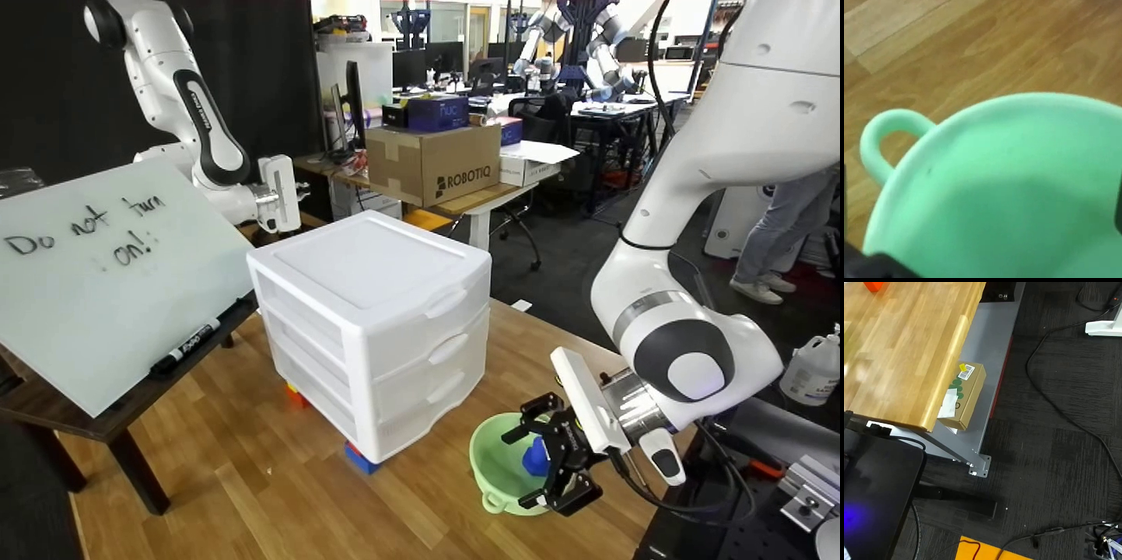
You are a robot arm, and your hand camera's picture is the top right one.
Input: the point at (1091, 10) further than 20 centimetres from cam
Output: yep
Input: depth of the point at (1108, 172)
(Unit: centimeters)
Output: 19.3 centimetres
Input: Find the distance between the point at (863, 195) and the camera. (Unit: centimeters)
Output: 22.6 centimetres
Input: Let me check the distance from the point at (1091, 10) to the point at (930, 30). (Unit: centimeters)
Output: 10.2 centimetres
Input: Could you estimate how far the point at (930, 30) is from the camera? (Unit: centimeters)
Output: 27.7 centimetres
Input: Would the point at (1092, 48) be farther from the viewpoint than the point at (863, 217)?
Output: yep
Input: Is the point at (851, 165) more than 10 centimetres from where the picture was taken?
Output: yep
